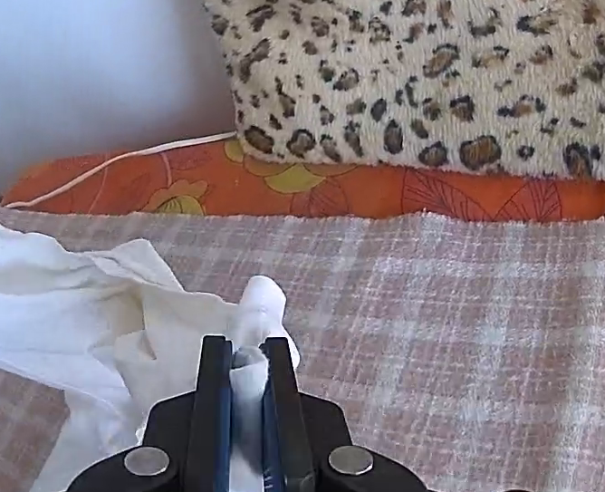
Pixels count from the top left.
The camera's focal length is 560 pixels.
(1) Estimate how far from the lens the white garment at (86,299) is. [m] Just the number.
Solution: 0.194
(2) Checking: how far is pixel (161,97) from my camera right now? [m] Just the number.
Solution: 0.593
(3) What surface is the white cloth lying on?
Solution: It is lying on a plaid blanket in pinkish-brown and white.
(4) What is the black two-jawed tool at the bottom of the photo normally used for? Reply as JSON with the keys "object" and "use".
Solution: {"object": "gripper", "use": "grasping and holding objects"}
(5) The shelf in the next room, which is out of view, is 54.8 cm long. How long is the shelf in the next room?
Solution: The shelf in the next room is 54.8 cm long.
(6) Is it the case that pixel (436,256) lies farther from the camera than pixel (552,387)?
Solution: Yes
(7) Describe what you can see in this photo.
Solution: A black gripper is holding part of a crumpled white cloth over a plaid blanket. Behind it are an orange fabric with a leaf and flower pattern and a fluffy leopard-print item that looks like a cushion. A thin white cord runs across the orange fabric on the left, in front of a pale wall.
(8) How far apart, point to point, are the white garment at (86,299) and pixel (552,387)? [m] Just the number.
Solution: 0.203
